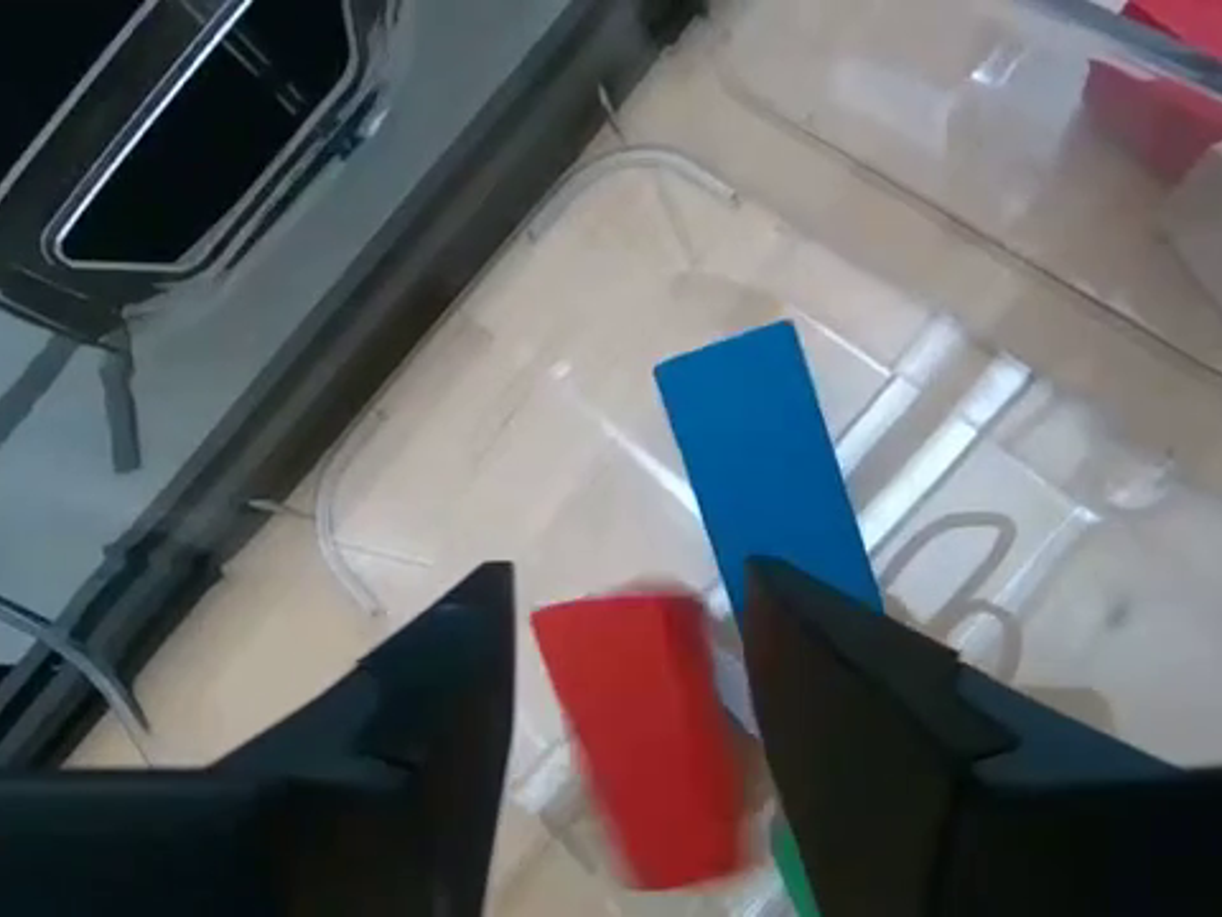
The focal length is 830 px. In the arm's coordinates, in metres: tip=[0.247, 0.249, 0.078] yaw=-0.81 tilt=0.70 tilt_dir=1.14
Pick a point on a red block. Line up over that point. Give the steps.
Red block: pixel (622, 640)
Spot straight below the gripper: (704, 653)
Error right in the picture ≈ -0.013 m
Error up in the picture ≈ 0.002 m
Picture right, in the arm's axes = (cos(yaw), sin(yaw)) = (cos(-0.81), sin(-0.81)) = (0.689, -0.724)
Picture up, in the arm's axes = (-sin(yaw), cos(yaw)) = (0.724, 0.689)
Move = error right × picture right + error up × picture up = -0.013 × (0.689, -0.724) + 0.002 × (0.724, 0.689) = (-0.008, 0.011) m
New position = tip + move = (0.247, 0.249) + (-0.008, 0.011) = (0.239, 0.260) m
Distance to move = √((-0.008)² + 0.011²) = 0.014 m
Lined up before the move (within 0.02 m)? 0.014 < 0.02, so yes
